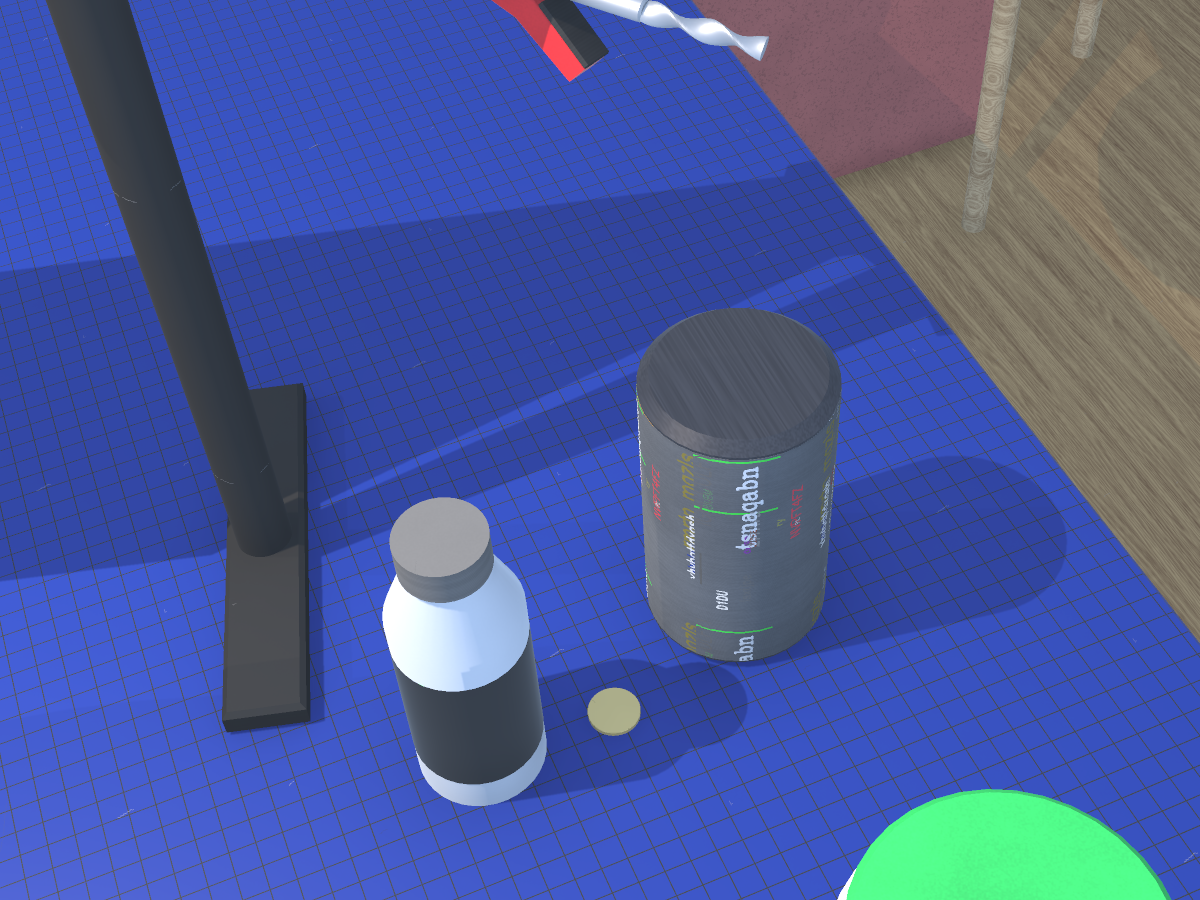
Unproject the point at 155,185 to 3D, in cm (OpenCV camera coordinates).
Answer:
(-13.3, -7.9, 50.4)

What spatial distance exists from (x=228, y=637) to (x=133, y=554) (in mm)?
69

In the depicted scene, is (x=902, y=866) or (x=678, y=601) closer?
(x=902, y=866)

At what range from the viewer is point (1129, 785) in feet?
1.879

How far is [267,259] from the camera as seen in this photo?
2.518 feet

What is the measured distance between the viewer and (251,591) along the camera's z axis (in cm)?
63.1

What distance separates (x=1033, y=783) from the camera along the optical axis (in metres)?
0.575

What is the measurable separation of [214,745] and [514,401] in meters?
0.191

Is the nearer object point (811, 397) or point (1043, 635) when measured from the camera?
point (811, 397)

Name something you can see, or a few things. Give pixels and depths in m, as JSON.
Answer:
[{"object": "coin", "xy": [614, 711], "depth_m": 0.600}]

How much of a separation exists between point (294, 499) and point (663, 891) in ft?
0.704

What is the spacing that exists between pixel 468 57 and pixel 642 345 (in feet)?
0.738

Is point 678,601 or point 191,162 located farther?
point 191,162

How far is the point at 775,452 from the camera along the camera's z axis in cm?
52.2

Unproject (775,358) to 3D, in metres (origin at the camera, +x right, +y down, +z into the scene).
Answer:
(0.057, -0.029, 0.543)

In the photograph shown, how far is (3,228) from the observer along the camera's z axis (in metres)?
0.791

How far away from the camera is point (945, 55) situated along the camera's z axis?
6.601ft

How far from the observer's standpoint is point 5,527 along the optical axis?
2.206 ft
